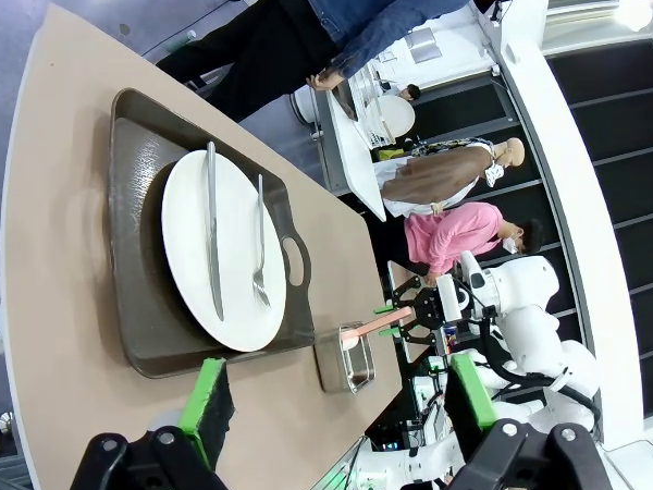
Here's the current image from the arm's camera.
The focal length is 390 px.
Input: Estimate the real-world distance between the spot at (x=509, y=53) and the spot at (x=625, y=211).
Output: Best guess: 2.32 metres.
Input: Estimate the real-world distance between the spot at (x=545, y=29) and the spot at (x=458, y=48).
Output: Best guess: 1.14 metres.
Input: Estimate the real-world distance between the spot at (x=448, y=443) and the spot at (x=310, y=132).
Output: Best guess: 2.72 metres.
